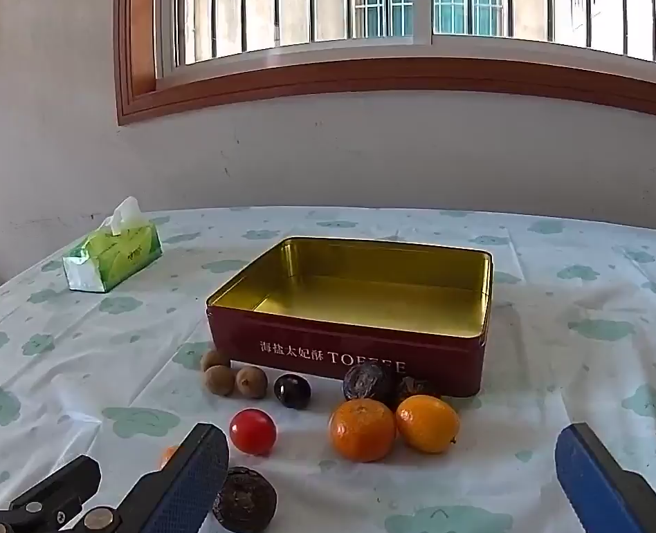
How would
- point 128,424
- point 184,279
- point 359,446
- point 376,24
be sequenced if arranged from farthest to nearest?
point 376,24, point 184,279, point 128,424, point 359,446

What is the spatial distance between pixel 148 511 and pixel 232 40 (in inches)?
49.41

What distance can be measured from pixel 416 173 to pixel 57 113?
110.9cm

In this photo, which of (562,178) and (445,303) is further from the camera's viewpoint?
(562,178)

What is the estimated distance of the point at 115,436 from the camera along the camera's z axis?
0.918ft

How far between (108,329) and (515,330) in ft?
1.43

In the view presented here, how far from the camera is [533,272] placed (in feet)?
1.59

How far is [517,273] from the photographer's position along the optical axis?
48.8 cm

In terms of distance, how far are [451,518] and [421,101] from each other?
2.500ft

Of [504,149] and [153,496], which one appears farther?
[504,149]

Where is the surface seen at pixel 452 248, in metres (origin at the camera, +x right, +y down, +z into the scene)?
(0.131, -0.020, 0.441)

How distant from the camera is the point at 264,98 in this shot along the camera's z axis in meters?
0.88

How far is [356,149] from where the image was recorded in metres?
0.86

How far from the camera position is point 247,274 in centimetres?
43.4

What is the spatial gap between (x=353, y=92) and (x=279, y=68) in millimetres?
173

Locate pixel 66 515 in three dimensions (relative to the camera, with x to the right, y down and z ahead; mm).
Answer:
(-110, 93, 125)

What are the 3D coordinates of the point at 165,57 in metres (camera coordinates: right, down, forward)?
(-0.477, -0.595, 1.049)

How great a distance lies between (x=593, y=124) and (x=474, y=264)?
1.712 feet

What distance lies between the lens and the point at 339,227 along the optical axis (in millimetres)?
698

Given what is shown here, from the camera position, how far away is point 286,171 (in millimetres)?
930

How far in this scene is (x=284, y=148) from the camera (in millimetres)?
913

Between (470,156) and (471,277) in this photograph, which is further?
(470,156)

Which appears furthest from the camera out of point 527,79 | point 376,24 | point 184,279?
point 376,24
